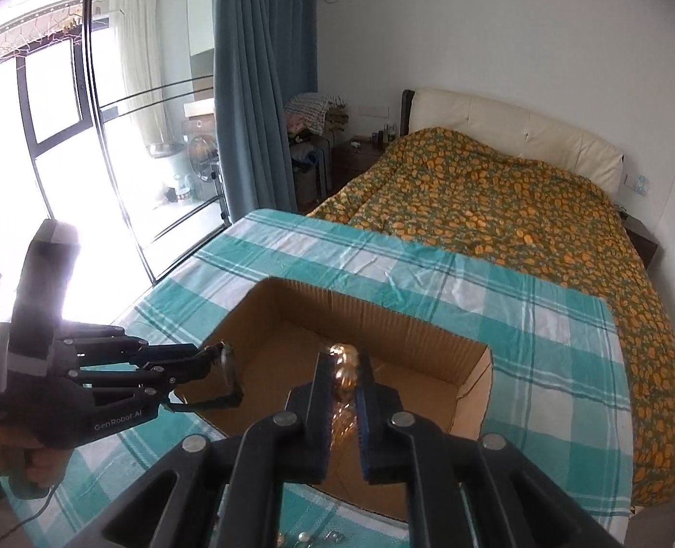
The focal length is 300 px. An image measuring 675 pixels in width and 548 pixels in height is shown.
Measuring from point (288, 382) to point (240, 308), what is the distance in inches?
4.33

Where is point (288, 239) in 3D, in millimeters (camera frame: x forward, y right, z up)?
(613, -102, 72)

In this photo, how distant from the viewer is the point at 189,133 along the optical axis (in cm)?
220.2

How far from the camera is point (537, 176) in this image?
58.10 inches

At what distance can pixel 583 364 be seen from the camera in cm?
33.0

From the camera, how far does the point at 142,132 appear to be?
2166mm

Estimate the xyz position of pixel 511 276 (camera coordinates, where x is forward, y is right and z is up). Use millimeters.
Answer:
(500, 337, -4)

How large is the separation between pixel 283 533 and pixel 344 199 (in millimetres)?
1312

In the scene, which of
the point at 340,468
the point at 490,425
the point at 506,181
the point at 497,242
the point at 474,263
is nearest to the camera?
the point at 340,468

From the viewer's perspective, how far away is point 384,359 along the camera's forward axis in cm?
37.1

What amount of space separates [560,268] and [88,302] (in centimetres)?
268.2

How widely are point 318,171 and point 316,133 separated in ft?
1.031

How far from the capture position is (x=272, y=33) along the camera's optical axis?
1.388 metres

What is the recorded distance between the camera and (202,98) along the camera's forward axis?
2.039m

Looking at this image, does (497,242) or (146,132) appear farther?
(146,132)

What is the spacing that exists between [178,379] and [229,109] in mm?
1668

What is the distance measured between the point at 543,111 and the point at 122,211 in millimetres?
2729

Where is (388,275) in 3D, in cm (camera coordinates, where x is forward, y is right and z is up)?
(51.2, 8.9, -0.2)

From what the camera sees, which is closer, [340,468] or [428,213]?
[340,468]

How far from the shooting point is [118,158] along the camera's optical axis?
201.5 centimetres

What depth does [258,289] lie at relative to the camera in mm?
366

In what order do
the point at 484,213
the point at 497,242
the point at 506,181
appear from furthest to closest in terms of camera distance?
the point at 506,181
the point at 484,213
the point at 497,242

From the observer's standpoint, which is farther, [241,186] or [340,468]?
[241,186]
